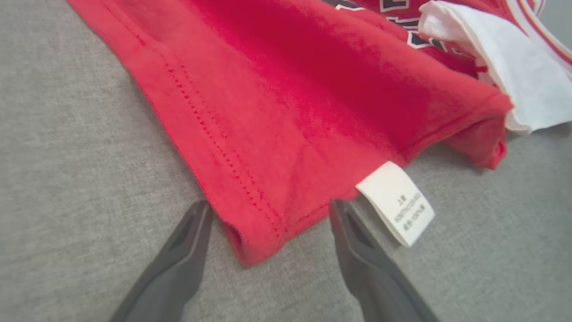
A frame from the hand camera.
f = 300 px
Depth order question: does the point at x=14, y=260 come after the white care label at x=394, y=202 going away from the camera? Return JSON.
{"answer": false}
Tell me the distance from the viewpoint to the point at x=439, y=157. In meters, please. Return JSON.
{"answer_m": 0.16}
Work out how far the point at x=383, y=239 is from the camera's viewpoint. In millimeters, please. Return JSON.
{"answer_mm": 120}
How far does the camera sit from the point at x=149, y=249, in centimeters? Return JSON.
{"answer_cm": 9}
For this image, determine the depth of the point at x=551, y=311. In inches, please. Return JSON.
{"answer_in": 6}
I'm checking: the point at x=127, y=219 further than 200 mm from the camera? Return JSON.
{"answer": false}
